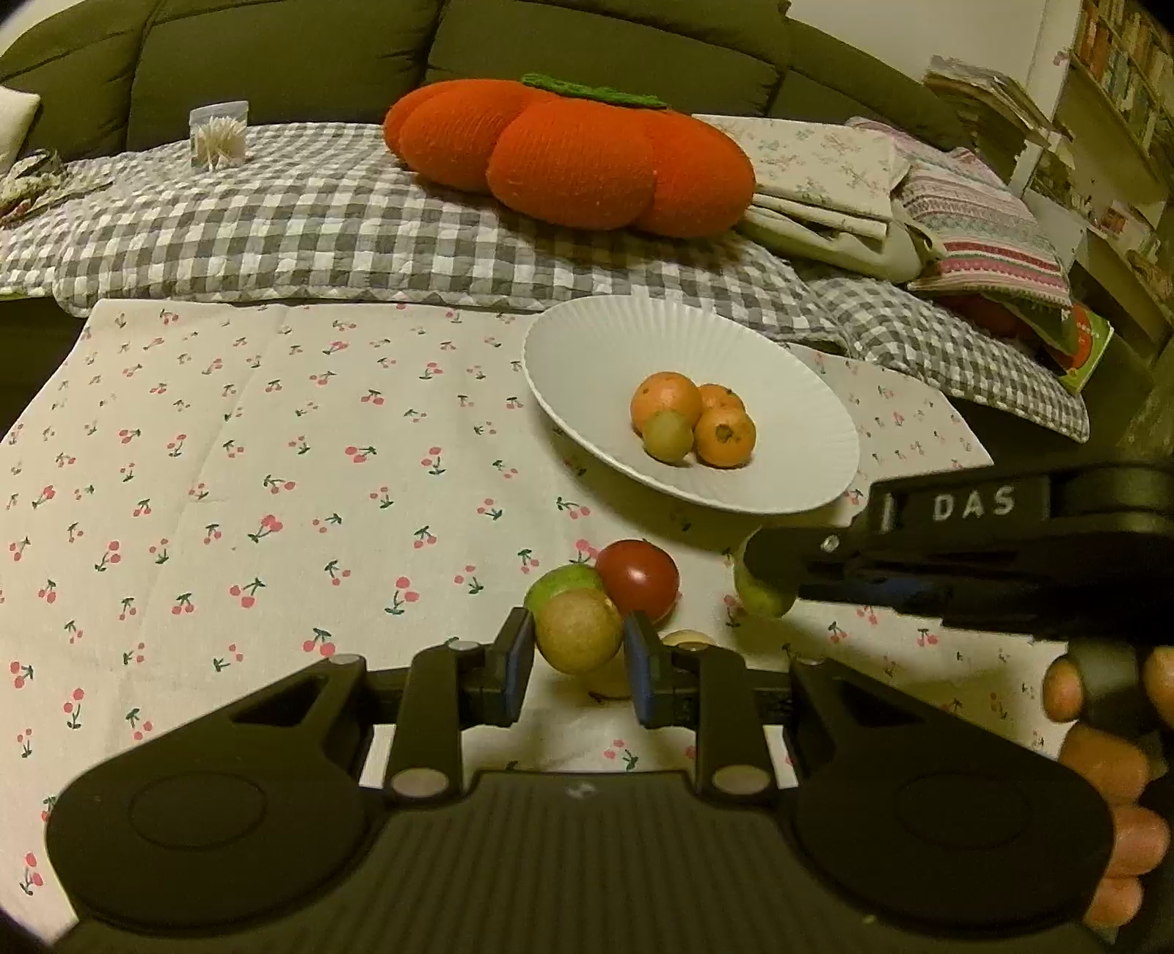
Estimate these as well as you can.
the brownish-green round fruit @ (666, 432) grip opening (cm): 2.6
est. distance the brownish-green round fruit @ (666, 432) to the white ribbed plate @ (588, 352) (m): 0.095
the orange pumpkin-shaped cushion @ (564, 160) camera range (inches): 13.5
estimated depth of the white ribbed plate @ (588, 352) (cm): 33.8
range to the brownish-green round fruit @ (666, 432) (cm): 27.3
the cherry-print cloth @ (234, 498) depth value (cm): 22.9
